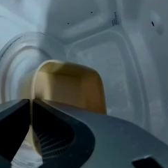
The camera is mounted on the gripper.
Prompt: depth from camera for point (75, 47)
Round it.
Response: 13 in

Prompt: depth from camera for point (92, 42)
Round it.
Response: 12 in

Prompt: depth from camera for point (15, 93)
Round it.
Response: 5 in

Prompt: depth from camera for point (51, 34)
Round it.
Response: 10 in

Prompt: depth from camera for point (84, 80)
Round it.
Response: 9 in

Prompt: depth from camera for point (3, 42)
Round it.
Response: 4 in

